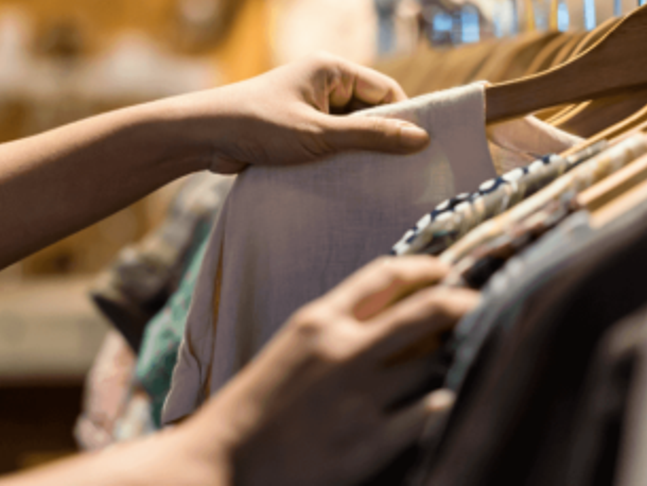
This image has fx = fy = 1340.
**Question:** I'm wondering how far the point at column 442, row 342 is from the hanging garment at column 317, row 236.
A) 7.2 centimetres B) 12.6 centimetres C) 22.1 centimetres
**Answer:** C) 22.1 centimetres

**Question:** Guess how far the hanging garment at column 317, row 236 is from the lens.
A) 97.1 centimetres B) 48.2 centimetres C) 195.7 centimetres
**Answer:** A) 97.1 centimetres

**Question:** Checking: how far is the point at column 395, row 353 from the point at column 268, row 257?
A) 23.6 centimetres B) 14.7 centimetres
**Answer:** A) 23.6 centimetres

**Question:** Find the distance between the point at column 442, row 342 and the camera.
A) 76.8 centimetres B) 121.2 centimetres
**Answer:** A) 76.8 centimetres

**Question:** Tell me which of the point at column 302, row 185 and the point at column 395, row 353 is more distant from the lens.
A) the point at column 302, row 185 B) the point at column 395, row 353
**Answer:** A) the point at column 302, row 185

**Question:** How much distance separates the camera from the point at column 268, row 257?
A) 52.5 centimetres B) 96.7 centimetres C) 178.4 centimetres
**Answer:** B) 96.7 centimetres

